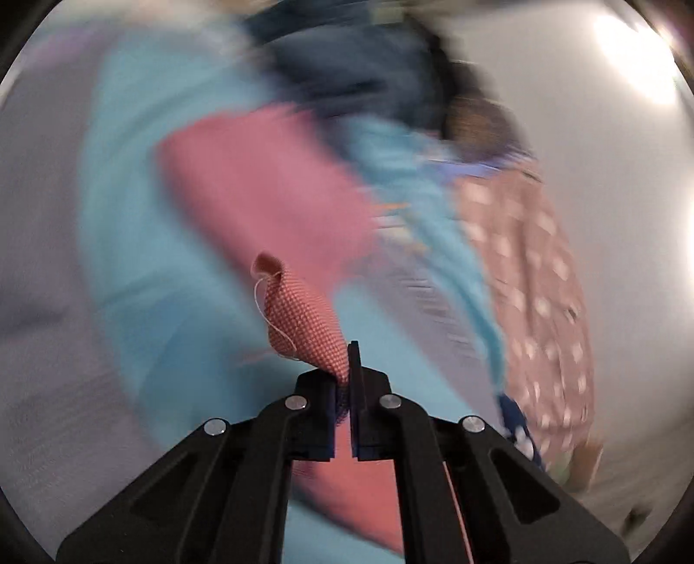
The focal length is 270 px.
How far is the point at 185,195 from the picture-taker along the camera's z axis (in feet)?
0.50

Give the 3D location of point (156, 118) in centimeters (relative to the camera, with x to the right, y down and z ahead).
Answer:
(-14.3, -12.6, 13.7)

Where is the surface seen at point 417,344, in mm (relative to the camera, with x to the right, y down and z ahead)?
(79, 65, 274)

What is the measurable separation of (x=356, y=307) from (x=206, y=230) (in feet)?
0.52

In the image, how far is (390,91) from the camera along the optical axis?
0.36 metres

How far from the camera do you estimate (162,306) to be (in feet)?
0.42

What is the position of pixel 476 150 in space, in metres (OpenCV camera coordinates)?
(0.473, -0.475, 0.788)

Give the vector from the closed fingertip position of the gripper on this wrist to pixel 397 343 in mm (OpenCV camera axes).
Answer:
(54, 26, 130)

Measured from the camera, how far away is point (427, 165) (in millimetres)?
501

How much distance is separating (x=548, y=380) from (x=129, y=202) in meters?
1.26

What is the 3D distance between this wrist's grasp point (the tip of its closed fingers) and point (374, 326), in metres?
0.13

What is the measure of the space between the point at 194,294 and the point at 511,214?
0.96 metres

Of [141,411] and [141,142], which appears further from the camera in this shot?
[141,142]

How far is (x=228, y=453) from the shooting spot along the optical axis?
0.06 m

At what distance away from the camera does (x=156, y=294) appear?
127mm

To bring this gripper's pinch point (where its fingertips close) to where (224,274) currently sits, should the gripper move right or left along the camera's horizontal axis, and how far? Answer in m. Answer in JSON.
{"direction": "left", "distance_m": 0.080}

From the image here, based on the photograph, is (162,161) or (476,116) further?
(476,116)

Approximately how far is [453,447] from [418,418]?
0.051ft

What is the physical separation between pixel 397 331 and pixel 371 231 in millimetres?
143

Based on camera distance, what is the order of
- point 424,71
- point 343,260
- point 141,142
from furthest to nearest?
point 424,71
point 343,260
point 141,142

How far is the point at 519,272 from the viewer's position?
768 mm

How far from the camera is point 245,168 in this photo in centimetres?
20.0

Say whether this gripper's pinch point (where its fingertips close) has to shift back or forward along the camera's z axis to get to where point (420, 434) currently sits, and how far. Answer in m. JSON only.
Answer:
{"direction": "back", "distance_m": 0.069}

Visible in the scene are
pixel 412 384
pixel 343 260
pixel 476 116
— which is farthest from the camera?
pixel 476 116

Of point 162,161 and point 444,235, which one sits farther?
point 444,235

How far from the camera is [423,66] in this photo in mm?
395

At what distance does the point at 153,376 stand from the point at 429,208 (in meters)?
0.49
